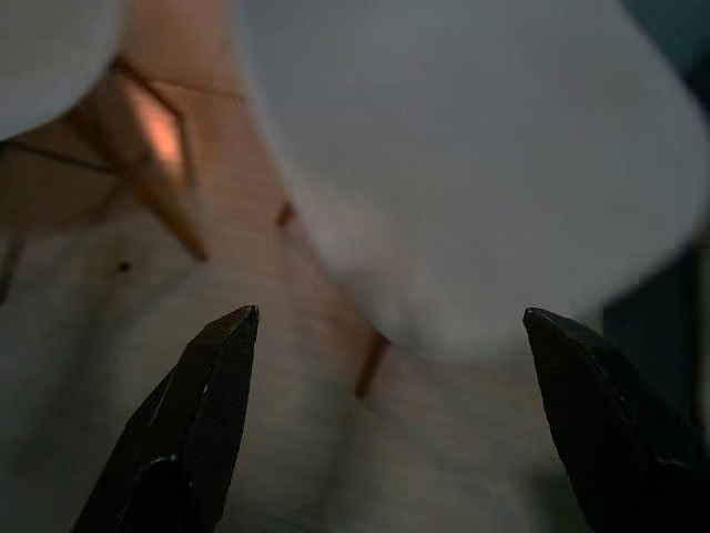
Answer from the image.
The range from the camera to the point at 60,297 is 79.1 centimeters.
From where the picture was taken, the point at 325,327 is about 79.0 centimeters away.
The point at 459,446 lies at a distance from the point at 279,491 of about 30.5 centimeters.
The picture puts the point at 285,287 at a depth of 81.0 centimeters.
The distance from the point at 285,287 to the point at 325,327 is 10.3 centimeters.
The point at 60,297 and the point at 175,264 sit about 20.5 centimeters from each other.
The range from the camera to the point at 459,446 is 74.2 centimeters.
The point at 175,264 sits 81.7 centimeters from the camera.
